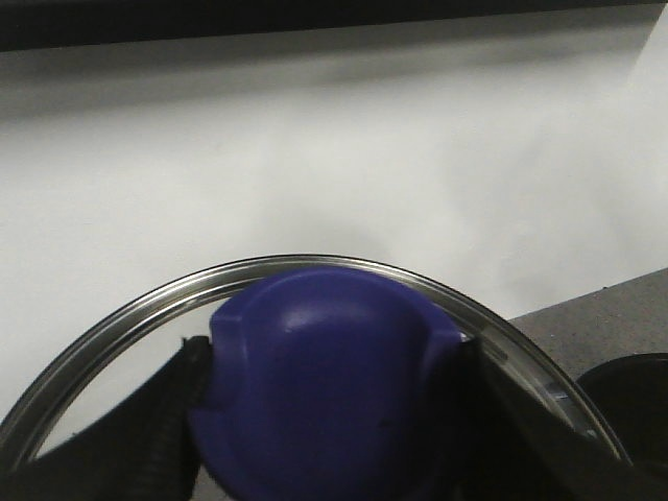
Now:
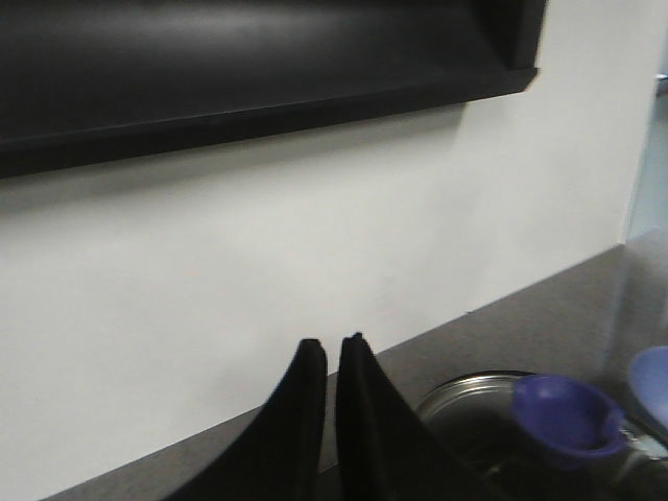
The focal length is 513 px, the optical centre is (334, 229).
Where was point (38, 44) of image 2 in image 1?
out of view
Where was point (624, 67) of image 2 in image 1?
out of view
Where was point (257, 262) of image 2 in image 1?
[373, 198]
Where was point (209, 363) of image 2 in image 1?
hidden
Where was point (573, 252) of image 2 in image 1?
out of view
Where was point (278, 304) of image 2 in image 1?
[390, 251]
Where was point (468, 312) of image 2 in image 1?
[605, 288]
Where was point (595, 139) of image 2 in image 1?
out of view
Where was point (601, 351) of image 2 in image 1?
out of view
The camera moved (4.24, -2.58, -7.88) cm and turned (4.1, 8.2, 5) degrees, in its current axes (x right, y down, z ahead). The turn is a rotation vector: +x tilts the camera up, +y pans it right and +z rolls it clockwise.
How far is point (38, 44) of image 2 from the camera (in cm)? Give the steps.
Same point in image 1: out of view, so can't triangulate
Estimated depth ~ 27.9 cm
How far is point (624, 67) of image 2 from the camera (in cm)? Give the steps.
Same point in image 1: out of view, so can't triangulate
Estimated depth ~ 67.2 cm
